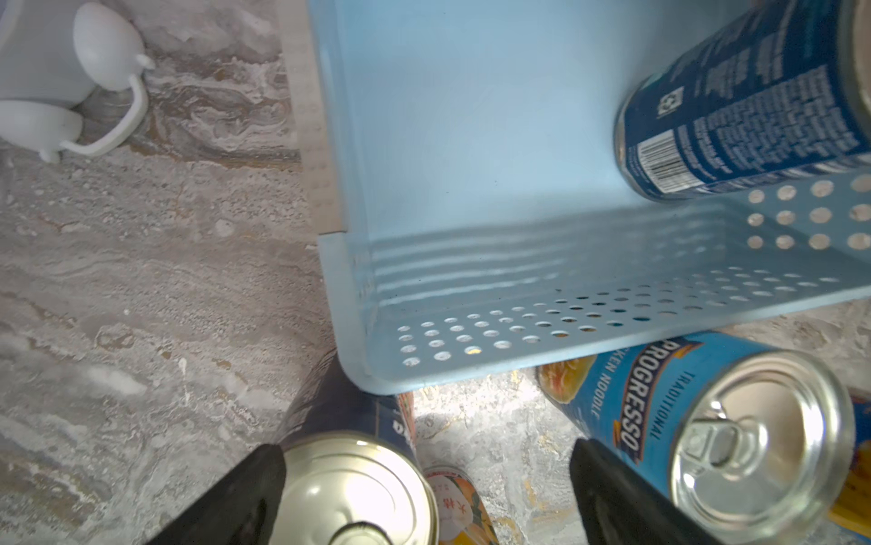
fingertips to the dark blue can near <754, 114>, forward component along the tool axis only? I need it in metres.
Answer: ~0.085 m.
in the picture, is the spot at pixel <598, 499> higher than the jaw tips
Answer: No.
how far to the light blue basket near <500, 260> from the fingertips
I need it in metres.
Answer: ~0.141 m.
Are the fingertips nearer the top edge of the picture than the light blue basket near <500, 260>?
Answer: No.
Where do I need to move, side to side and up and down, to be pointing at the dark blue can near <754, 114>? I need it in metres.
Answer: Right by 0.141 m, up by 0.088 m.
